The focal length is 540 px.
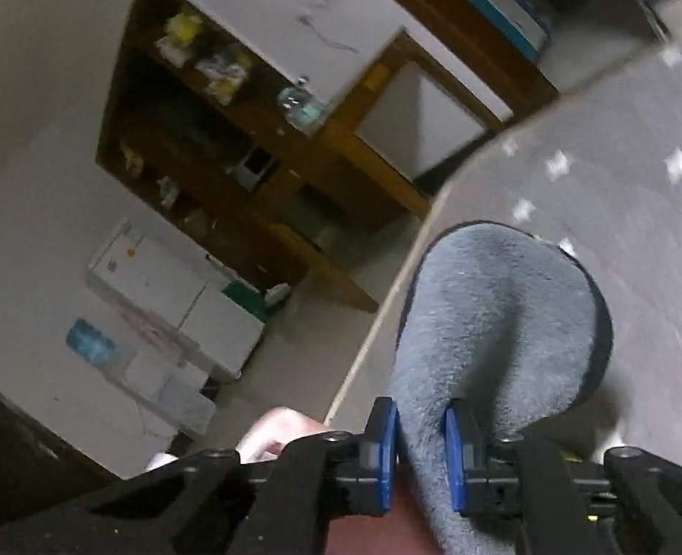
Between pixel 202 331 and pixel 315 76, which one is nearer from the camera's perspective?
pixel 315 76

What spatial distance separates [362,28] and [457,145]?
727mm

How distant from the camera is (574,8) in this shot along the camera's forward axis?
299.0 centimetres

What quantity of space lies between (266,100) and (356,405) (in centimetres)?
300.9

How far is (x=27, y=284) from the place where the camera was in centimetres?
365.0

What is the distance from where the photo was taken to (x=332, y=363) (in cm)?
256.3

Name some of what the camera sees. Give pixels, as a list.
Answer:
- grey cloth (502,318)

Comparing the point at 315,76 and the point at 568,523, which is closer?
the point at 568,523

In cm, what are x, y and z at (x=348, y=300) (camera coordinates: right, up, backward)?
(4.2, -12.1, -291.9)

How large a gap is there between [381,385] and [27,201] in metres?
4.258

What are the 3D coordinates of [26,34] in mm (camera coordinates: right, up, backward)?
(-1998, 1475, -2690)

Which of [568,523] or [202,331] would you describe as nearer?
[568,523]

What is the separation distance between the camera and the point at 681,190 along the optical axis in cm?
26.2

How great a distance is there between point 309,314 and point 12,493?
2681 millimetres

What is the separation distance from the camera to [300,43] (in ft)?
8.154

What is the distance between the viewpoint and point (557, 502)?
68mm

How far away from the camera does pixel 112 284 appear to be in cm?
373.3

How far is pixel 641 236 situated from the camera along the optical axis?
0.891 feet
